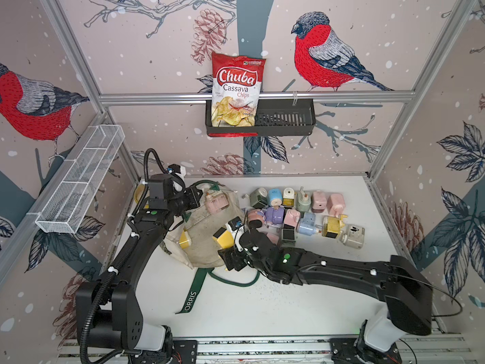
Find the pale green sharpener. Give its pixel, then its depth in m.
(303, 204), 1.047 m
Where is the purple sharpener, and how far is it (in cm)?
(277, 216), 101.0 cm
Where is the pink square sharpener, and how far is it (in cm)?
(337, 202), 103.5 cm
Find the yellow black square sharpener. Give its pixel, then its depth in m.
(331, 226), 0.993 m
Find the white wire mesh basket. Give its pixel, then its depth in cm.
(60, 214), 70.2 cm
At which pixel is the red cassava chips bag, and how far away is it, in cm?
(235, 96), 86.3 cm
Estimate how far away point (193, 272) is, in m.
0.910
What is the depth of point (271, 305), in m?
0.848
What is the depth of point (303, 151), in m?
1.183
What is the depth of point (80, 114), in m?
0.875
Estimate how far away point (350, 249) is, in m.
0.975
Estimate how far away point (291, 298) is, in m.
0.859
